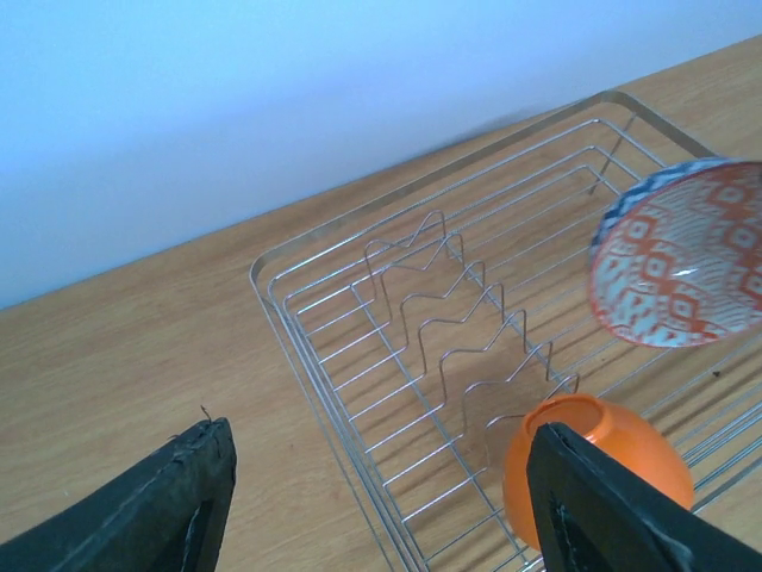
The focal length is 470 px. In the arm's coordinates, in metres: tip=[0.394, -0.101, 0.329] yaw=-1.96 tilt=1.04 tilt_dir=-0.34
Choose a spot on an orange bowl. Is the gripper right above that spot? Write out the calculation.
Orange bowl: pixel (610, 426)
Where the gripper would land: (412, 554)
Gap right in the image ≈ 0.126 m
Gap up in the image ≈ 0.062 m
Image right, in the arm's axes = (cos(yaw), sin(yaw)) = (cos(-1.96), sin(-1.96)) = (-0.379, -0.925)
Image up, in the arm's axes = (-sin(yaw), cos(yaw)) = (0.925, -0.379)
Move = gap right * image right + gap up * image up = 0.126 * (-0.379, -0.925) + 0.062 * (0.925, -0.379) = (0.010, -0.140) m
Target = tip + move = (0.394, -0.101) + (0.010, -0.140) = (0.404, -0.241) m
Distance to move = sqrt(0.010^2 + (-0.140)^2) = 0.140 m
Lined up (within 0.02 m)? 0.140 >= 0.02, so no
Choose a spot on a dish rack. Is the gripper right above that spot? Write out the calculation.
Dish rack: pixel (417, 380)
Where the gripper would land: (412, 554)
Gap right in the image ≈ 0.008 m
Gap up in the image ≈ 0.142 m
Image right, in the arm's axes = (cos(yaw), sin(yaw)) = (cos(-1.96), sin(-1.96)) = (-0.379, -0.925)
Image up, in the arm's axes = (-sin(yaw), cos(yaw)) = (0.925, -0.379)
Move = gap right * image right + gap up * image up = 0.008 * (-0.379, -0.925) + 0.142 * (0.925, -0.379) = (0.128, -0.061) m
Target = tip + move = (0.394, -0.101) + (0.128, -0.061) = (0.522, -0.162) m
Distance to move = sqrt(0.128^2 + (-0.061)^2) = 0.142 m
Lined up (within 0.02 m)? 0.142 >= 0.02, so no
